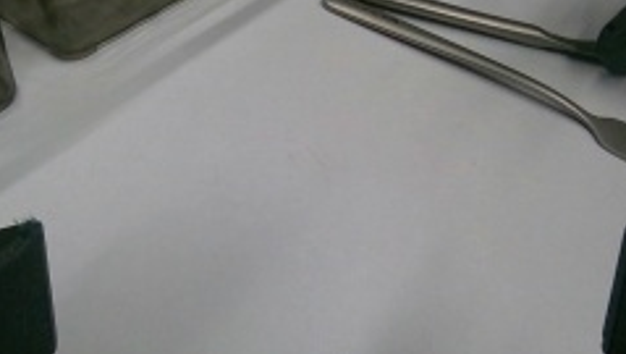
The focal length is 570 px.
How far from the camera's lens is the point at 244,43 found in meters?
0.247

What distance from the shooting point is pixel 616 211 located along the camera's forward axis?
216 mm

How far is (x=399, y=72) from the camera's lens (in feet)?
0.822

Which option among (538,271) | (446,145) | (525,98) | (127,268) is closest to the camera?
(127,268)

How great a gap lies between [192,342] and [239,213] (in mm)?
47

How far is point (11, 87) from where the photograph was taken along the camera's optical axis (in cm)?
19.8

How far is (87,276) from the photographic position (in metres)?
0.162

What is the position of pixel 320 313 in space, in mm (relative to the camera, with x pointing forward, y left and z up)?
(167, -2, -40)

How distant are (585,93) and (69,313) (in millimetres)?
231

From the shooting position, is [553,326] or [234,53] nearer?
[553,326]

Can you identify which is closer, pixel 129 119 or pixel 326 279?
pixel 326 279

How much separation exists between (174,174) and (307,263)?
5.6cm

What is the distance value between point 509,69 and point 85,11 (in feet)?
0.582

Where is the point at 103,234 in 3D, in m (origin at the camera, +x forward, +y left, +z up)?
(0.172, 0.065, -0.018)

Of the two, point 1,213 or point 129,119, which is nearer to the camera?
point 1,213

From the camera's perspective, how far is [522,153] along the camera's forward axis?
229mm

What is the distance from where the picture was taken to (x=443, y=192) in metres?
0.208

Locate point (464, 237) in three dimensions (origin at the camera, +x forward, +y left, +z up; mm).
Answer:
(196, -51, -21)

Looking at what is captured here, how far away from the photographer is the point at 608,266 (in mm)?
198

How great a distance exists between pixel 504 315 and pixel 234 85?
5.14 inches

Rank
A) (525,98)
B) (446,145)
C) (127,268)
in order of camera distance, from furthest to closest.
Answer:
(525,98)
(446,145)
(127,268)

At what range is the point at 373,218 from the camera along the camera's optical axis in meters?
0.195

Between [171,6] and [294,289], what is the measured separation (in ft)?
0.494
